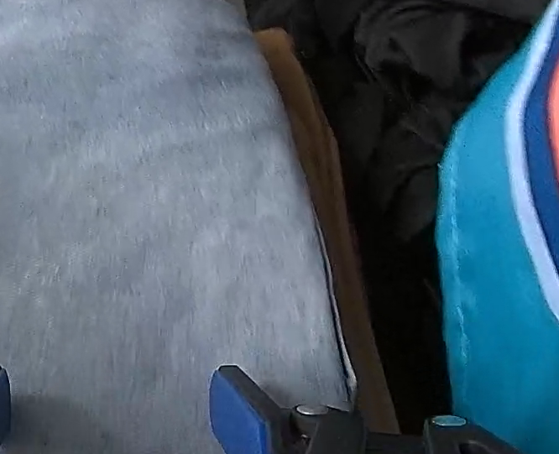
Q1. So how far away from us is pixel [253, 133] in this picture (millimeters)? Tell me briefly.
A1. The range from the camera to pixel [253, 133] is 210 millimeters.

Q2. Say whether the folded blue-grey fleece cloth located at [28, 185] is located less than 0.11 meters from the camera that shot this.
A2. no

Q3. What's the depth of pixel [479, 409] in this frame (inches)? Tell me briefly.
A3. Looking through the camera, pixel [479, 409] is about 7.3 inches away.

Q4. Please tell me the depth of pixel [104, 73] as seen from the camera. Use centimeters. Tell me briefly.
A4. The camera sees pixel [104, 73] at a depth of 21.4 centimeters.

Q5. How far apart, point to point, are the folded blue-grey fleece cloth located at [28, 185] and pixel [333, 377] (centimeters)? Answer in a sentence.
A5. In the real scene, the folded blue-grey fleece cloth located at [28, 185] and pixel [333, 377] are separated by 10.6 centimeters, point to point.

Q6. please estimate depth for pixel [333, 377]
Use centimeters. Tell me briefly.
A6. The distance between the lens and pixel [333, 377] is 15.9 centimeters.

